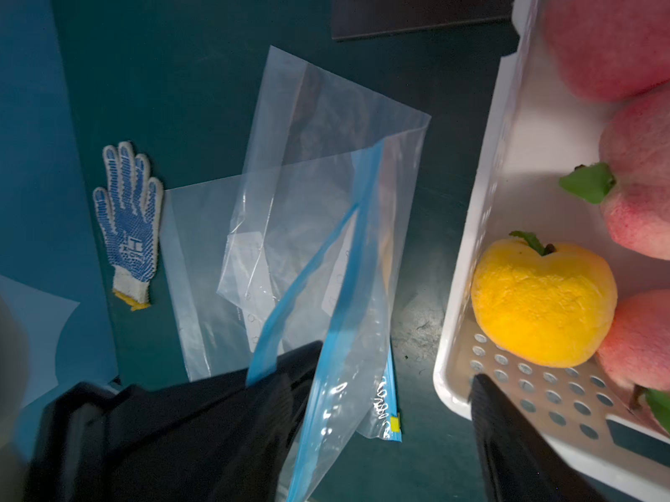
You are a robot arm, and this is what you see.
Which way should I jog the tool to line it up with the white basket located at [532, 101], left or right? Reply in plain English. Relative to the end effector, the white basket falls on the right.
Is the white basket still farther away than 0.1 m along the line the tool tip is pointing? True or false? true
